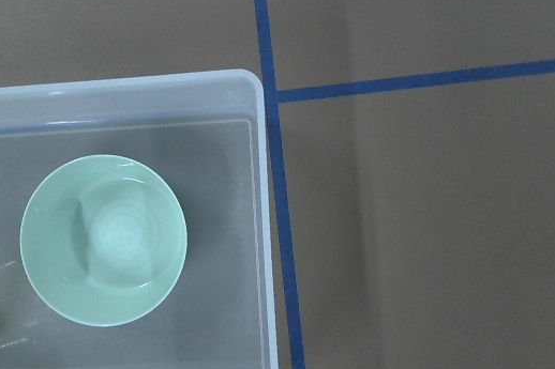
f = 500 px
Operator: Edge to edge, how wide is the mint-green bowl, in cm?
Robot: That'd be about 11.6 centimetres.
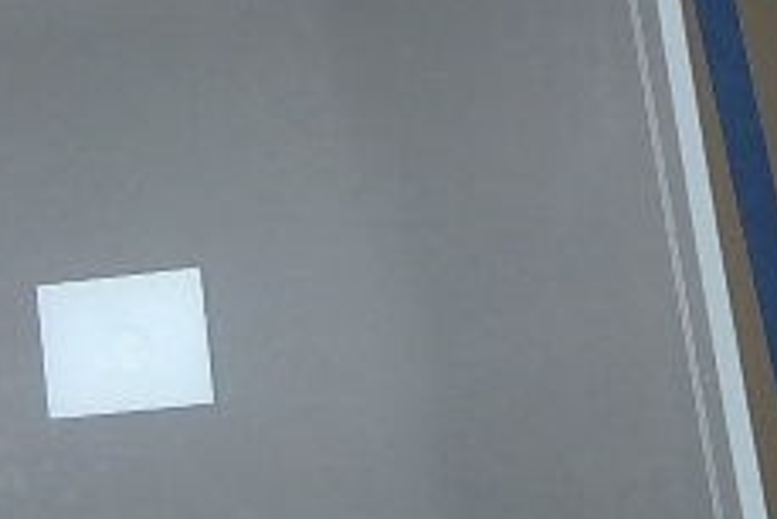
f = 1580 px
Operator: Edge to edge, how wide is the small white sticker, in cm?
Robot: That'd be about 4.3 centimetres.
